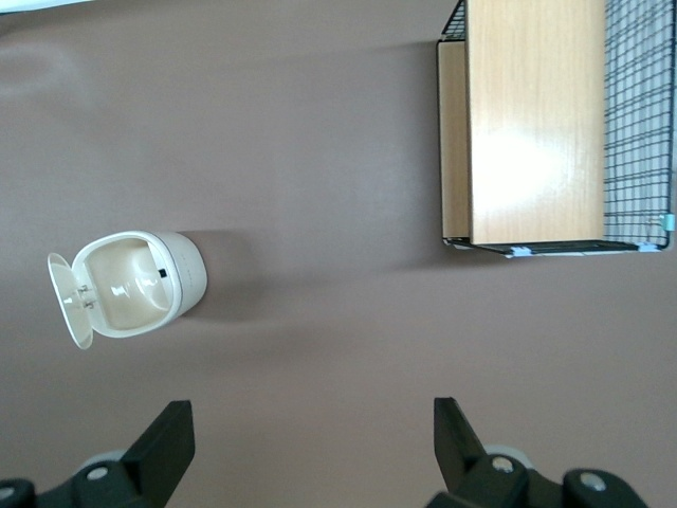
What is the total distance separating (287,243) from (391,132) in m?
0.23

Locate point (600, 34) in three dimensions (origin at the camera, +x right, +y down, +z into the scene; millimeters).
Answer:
(291, -250, 458)

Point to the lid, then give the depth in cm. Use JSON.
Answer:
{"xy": [65, 302], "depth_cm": 44.9}

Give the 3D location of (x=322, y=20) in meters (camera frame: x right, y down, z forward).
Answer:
(-0.032, -0.351, 0.606)

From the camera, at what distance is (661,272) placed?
2.091ft

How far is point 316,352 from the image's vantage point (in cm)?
65.4

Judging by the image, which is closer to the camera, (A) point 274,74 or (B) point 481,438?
(A) point 274,74

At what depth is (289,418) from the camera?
2.183ft

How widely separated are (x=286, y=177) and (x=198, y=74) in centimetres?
20.4

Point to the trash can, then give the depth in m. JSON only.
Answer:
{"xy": [131, 283], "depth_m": 0.561}

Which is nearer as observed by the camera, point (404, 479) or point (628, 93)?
point (628, 93)

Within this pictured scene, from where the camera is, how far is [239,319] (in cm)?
65.0

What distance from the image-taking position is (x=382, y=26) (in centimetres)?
60.6

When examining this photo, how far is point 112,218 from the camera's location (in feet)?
2.09

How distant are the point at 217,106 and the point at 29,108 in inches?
11.49

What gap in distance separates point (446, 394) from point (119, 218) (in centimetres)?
59.3

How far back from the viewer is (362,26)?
0.61 meters

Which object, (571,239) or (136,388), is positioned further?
(136,388)

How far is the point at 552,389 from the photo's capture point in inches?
25.87
